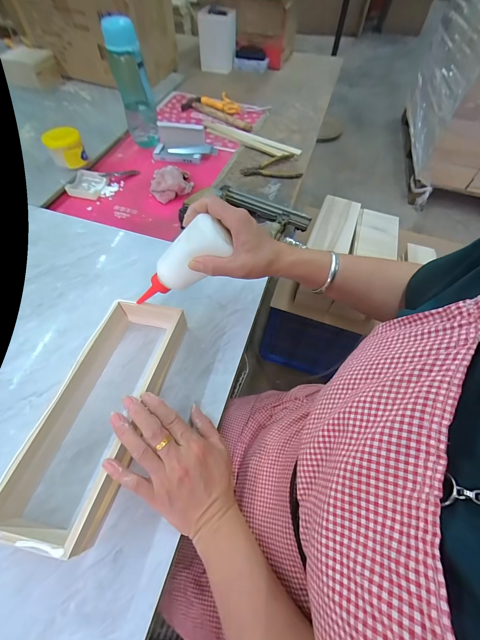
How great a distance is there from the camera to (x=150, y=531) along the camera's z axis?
0.30 metres

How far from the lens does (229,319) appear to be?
448mm

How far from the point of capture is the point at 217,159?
735mm

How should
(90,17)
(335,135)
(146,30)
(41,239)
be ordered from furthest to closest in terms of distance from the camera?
(335,135)
(146,30)
(90,17)
(41,239)

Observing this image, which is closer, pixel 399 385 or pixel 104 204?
pixel 399 385

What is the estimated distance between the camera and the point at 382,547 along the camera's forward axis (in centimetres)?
13.5

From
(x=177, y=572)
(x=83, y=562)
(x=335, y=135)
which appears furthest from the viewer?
(x=335, y=135)

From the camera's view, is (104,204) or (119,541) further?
(104,204)

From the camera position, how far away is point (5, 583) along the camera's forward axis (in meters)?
0.27

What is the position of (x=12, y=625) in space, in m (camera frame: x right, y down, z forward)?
(-0.220, 0.295, 0.260)

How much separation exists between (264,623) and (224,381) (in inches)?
9.38

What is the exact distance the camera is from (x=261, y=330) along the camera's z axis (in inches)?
44.23

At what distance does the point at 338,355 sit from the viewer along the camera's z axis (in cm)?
91.0

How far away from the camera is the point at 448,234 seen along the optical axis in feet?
5.64

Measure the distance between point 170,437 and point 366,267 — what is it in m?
0.32

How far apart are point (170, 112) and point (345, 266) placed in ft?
2.74

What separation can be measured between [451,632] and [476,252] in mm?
252

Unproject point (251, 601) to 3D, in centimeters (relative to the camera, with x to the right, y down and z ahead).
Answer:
(0.9, 24.1, 23.0)

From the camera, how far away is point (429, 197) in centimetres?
166.6

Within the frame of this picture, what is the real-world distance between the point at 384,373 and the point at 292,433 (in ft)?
0.65

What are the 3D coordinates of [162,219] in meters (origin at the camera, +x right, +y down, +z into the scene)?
(-0.173, -0.223, 0.597)

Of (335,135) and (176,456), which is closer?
(176,456)

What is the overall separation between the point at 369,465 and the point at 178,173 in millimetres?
646
